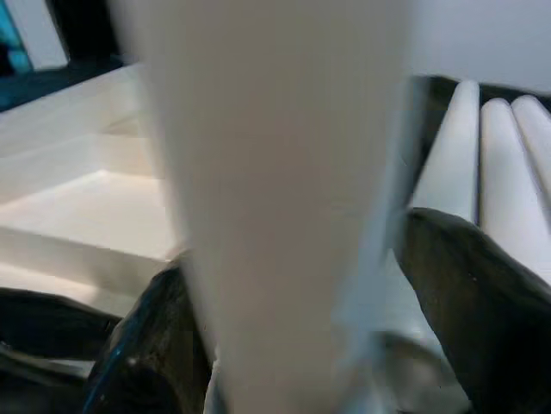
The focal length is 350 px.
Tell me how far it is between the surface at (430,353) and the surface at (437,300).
About 2.0 centimetres
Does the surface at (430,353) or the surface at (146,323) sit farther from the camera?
The surface at (430,353)
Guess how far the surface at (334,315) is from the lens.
About 6.7 centimetres
